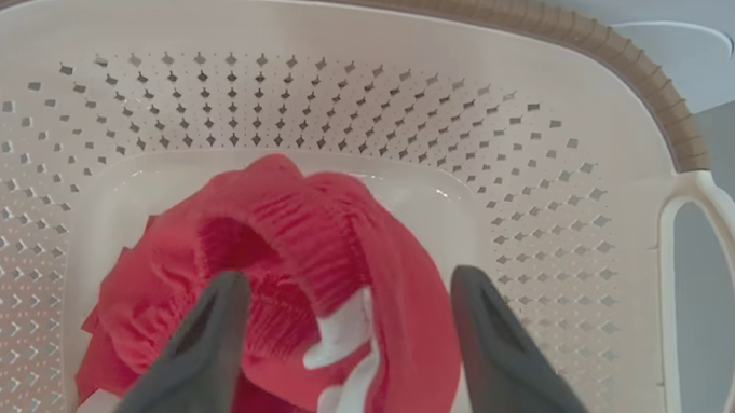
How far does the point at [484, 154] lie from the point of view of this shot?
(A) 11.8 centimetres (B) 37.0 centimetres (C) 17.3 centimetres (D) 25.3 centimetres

D

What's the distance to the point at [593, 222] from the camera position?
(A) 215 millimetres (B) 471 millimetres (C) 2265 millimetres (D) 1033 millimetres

A

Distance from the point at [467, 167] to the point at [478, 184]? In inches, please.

0.4 inches

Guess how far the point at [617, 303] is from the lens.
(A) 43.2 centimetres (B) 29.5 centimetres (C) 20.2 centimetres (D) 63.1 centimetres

C

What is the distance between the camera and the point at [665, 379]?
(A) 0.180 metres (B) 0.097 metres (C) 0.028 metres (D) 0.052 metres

A

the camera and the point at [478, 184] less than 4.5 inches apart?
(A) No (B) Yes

A

